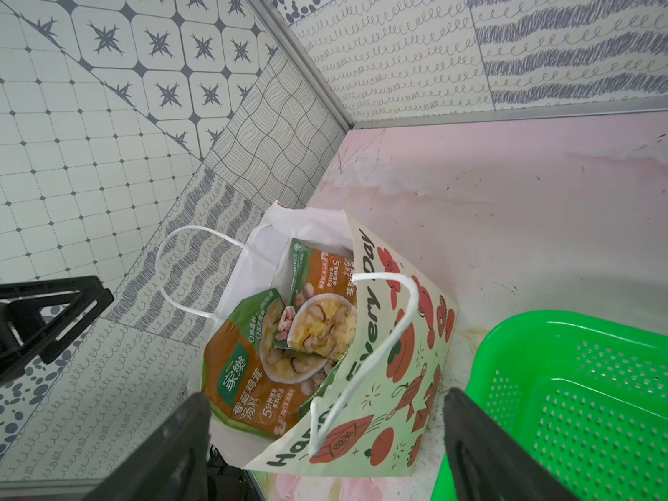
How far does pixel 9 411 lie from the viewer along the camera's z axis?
48.6 centimetres

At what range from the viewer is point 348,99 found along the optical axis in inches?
28.89

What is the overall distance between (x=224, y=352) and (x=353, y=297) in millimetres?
167

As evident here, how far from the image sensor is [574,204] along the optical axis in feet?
1.248

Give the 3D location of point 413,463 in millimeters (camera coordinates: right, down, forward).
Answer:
(95, 239, 347)

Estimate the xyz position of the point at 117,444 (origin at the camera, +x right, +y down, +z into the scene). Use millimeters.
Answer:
(-494, 411, 624)

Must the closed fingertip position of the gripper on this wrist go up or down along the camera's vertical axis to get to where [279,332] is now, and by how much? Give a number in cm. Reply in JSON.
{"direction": "down", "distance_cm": 3.6}

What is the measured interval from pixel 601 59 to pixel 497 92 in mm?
140

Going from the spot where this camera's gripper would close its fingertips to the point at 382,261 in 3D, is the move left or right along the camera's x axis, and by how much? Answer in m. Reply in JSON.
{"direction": "right", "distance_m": 0.044}

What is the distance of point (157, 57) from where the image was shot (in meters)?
0.499

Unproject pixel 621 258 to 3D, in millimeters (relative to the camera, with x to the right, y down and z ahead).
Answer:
(323, 8, 331)

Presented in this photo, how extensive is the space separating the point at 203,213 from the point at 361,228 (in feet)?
1.651

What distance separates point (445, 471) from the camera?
257 millimetres

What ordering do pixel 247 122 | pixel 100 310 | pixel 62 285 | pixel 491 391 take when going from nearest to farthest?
pixel 62 285
pixel 491 391
pixel 100 310
pixel 247 122

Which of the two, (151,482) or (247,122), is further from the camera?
(247,122)

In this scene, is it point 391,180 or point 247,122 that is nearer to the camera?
point 391,180

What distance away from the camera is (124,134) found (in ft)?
1.618

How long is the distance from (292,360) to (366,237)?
172mm

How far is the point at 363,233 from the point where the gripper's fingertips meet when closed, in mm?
150

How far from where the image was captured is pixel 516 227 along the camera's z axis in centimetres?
41.0

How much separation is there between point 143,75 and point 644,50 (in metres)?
0.747

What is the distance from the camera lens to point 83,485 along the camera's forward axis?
59.3 centimetres

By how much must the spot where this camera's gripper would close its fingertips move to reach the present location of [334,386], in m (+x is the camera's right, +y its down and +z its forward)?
(0.004, 0.030, 0.081)

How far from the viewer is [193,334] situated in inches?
26.65

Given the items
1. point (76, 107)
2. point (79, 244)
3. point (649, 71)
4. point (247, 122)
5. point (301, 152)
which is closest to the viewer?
point (649, 71)

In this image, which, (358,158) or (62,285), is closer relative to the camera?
(62,285)

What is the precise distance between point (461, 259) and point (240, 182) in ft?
1.651
